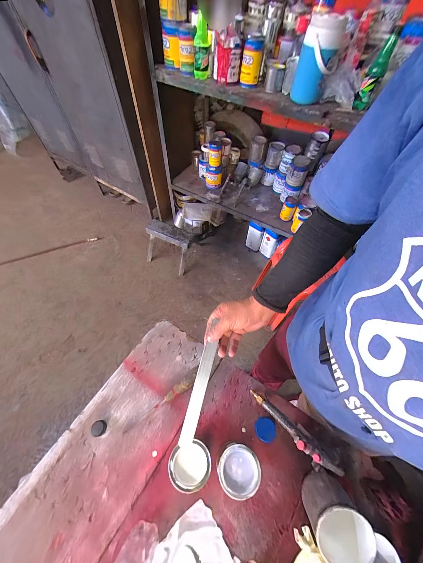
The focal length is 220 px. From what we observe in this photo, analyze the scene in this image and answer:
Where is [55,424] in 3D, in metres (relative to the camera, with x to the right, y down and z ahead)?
(-0.719, 0.660, 1.012)

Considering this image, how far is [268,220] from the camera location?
4.336ft

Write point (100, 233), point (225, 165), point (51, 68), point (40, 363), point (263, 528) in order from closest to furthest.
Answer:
point (263, 528), point (51, 68), point (40, 363), point (225, 165), point (100, 233)

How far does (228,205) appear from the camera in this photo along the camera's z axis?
4.476 ft

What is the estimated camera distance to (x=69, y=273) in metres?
1.468

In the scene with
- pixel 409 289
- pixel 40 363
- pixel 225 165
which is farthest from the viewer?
pixel 225 165

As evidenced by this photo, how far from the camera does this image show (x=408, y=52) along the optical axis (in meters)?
0.751

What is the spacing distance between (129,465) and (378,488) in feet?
1.607

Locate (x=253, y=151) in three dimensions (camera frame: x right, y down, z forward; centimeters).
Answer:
(27.1, -83.9, 140.9)

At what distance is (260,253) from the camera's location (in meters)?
1.581

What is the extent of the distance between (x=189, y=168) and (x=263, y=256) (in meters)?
0.841

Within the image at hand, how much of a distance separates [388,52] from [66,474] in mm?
1474

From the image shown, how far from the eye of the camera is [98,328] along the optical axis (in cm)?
126.1

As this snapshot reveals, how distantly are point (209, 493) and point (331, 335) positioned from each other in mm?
407

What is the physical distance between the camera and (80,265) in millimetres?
1500

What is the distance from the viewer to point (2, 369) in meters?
1.169

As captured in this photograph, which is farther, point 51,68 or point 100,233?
point 100,233

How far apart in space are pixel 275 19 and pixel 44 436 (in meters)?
2.074

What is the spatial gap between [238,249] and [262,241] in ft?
0.612

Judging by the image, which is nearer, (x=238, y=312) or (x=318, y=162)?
(x=238, y=312)

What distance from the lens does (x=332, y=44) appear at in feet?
2.475

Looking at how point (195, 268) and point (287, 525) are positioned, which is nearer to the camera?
point (287, 525)

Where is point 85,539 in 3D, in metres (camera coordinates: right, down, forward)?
(-0.223, 0.458, 0.388)
